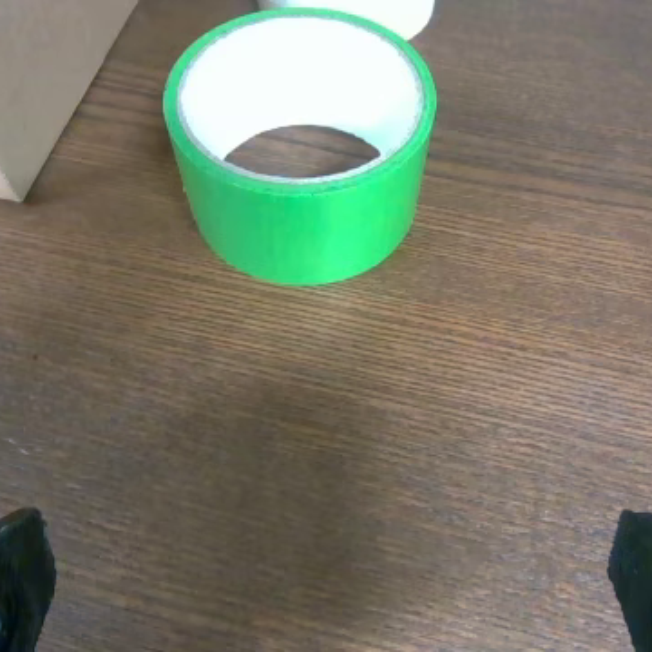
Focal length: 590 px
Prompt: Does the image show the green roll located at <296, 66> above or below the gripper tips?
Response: Above.

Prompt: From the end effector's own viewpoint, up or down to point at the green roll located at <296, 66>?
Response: Up.

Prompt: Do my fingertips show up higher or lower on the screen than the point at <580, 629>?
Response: Higher.

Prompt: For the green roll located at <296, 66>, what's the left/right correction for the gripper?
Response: 1.7 cm left.

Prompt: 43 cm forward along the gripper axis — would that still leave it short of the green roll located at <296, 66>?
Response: No.

